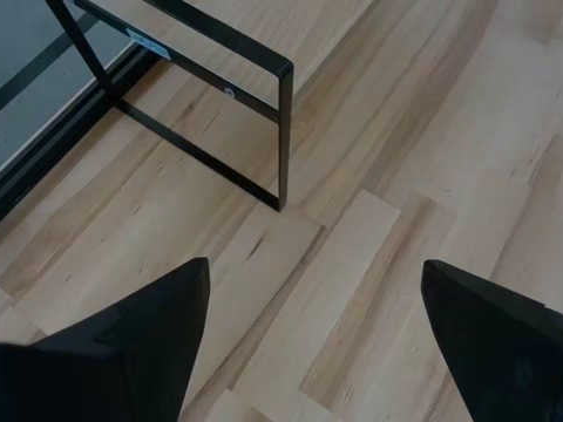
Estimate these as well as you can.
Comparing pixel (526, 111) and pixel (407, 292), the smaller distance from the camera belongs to pixel (407, 292).
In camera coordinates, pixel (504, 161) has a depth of 14 inches.
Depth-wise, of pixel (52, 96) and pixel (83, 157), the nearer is pixel (83, 157).
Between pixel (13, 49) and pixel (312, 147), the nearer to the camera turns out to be pixel (312, 147).
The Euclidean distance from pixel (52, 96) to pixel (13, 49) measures 12 inches.
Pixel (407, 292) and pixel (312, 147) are 6 inches apart.
